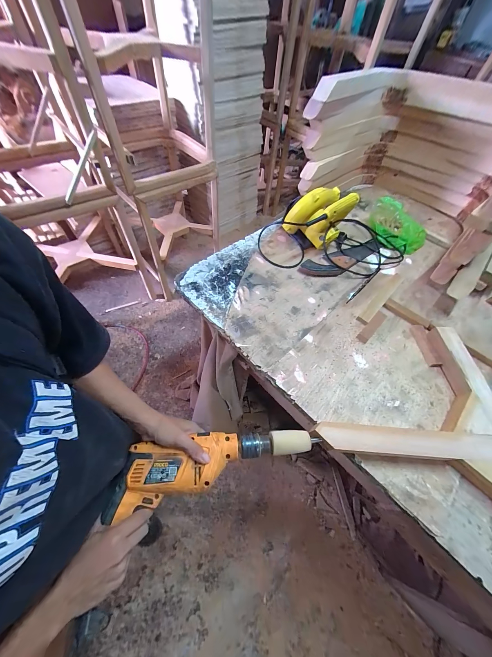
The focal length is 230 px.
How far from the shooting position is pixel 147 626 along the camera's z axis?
0.798 meters

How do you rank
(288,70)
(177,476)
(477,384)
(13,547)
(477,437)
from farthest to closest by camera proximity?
(288,70) > (477,384) > (477,437) > (177,476) > (13,547)

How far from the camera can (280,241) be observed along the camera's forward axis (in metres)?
0.804

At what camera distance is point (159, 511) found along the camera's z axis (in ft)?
3.183

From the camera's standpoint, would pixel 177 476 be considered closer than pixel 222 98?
Yes

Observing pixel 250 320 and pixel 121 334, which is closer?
pixel 250 320

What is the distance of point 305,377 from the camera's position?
0.529 m

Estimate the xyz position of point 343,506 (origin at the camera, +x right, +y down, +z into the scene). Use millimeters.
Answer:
(428, 778, 1021)

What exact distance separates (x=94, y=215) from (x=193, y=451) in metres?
1.822

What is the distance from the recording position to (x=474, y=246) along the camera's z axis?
2.023 feet

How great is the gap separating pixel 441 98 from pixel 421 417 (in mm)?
1138

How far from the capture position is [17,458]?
0.541 feet

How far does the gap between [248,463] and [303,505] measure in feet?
0.933

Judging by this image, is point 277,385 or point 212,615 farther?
point 212,615

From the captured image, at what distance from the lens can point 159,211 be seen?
6.130ft

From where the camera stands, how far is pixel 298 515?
3.271 ft

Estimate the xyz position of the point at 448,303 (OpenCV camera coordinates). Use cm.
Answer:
(61.1, -7.5, 70.5)

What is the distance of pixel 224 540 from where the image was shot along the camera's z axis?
935 mm

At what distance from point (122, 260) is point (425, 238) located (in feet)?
4.738

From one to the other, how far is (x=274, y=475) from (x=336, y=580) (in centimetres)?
40.1

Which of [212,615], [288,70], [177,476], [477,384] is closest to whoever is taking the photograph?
[177,476]

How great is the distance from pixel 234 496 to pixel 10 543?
1026 mm

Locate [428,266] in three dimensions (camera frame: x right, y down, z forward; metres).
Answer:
(0.611, -0.207, 0.781)
